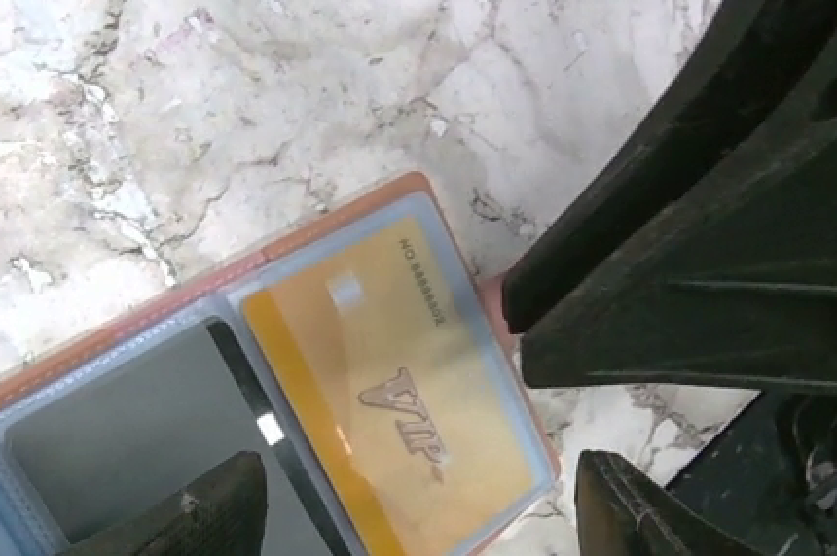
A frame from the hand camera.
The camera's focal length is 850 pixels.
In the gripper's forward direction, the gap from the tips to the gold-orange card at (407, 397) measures 2.2 inches.
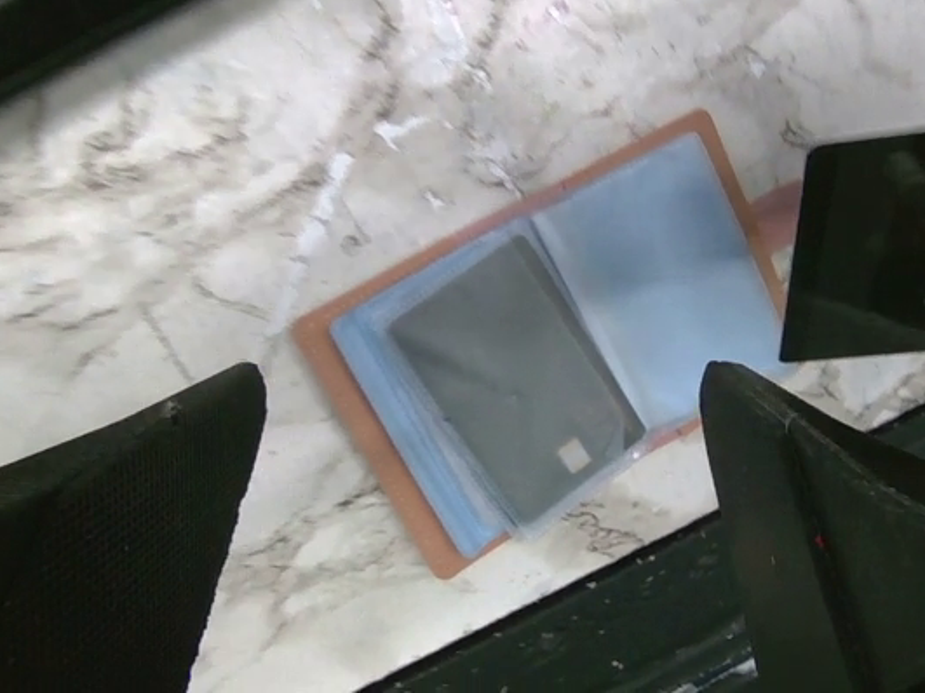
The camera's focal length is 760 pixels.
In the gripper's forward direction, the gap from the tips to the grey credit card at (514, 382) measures 2.2 inches.
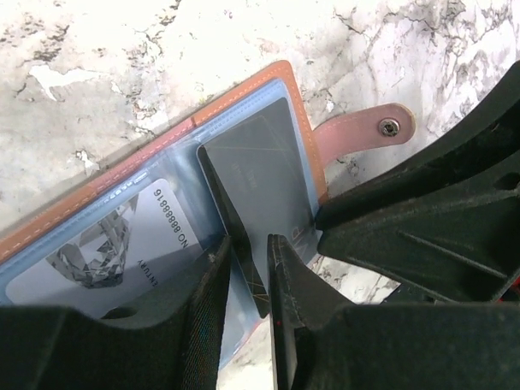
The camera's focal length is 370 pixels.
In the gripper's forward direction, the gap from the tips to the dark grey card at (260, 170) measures 1.2 inches.
